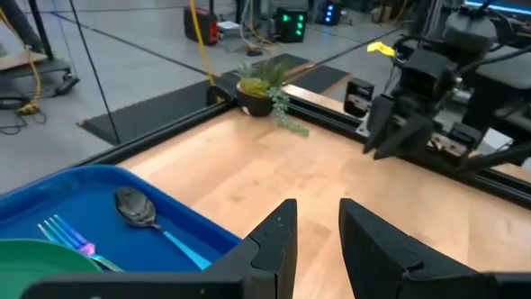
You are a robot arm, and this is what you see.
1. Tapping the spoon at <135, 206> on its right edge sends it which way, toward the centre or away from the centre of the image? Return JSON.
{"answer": "away from the centre"}
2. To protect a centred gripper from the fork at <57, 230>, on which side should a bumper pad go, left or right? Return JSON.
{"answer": "left"}
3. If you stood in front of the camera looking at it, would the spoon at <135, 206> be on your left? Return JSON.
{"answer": "no"}
